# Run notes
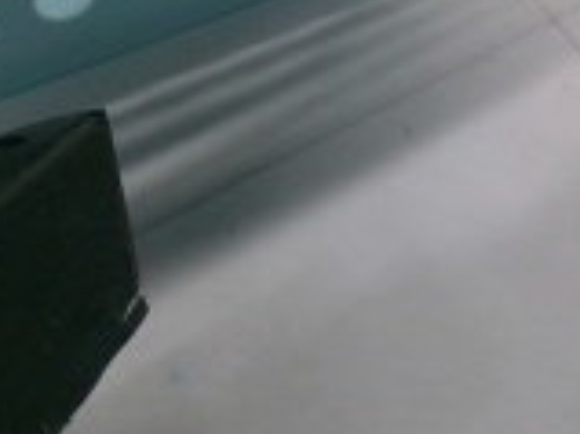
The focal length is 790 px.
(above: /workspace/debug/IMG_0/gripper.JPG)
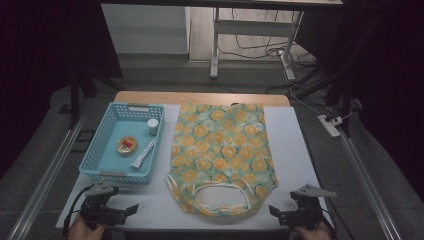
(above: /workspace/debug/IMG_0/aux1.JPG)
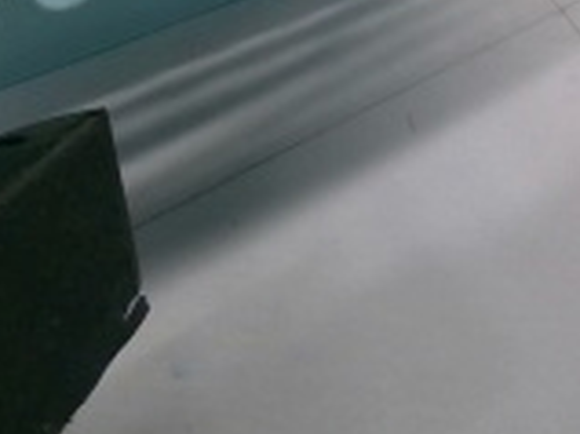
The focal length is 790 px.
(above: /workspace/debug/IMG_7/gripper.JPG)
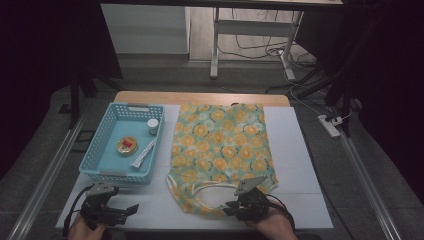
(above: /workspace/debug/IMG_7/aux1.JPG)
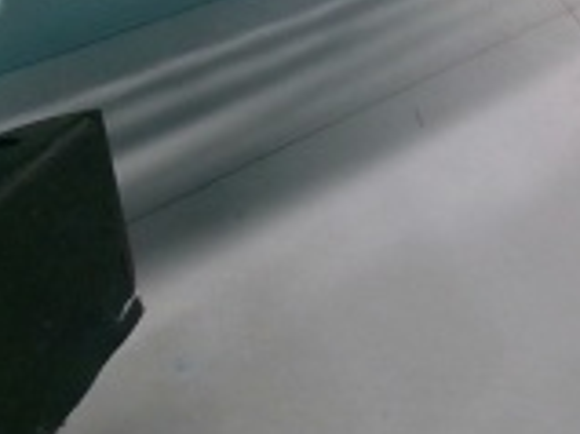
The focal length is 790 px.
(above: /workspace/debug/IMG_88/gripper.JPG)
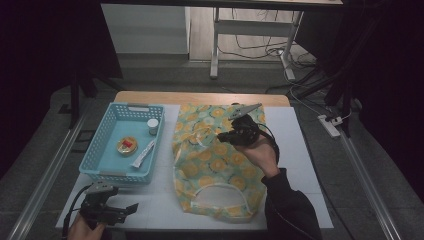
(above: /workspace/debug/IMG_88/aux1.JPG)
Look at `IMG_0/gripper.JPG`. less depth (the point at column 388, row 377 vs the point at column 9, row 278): point at column 9, row 278
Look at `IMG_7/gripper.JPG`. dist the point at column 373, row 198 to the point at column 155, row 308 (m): 0.040
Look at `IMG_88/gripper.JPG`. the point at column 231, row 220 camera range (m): 0.134
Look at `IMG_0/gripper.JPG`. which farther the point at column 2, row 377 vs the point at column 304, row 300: point at column 304, row 300
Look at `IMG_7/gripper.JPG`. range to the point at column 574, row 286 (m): 0.131
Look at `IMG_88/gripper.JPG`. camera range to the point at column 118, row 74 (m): 0.143
